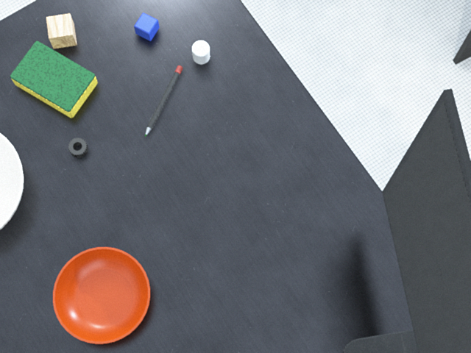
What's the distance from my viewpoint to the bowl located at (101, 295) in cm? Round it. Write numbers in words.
one hundred twenty-four centimetres
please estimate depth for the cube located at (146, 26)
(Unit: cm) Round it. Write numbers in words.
one hundred thirty-four centimetres
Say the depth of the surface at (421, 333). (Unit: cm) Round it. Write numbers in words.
one hundred six centimetres
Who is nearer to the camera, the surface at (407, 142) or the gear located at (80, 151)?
the gear located at (80, 151)
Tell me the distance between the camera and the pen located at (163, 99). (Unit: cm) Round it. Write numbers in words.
one hundred thirty-three centimetres
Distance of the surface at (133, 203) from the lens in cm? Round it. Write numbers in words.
one hundred twenty-nine centimetres
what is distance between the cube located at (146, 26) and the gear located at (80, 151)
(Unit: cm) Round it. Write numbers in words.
twenty-three centimetres
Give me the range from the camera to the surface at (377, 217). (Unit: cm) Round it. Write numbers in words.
one hundred twenty-eight centimetres
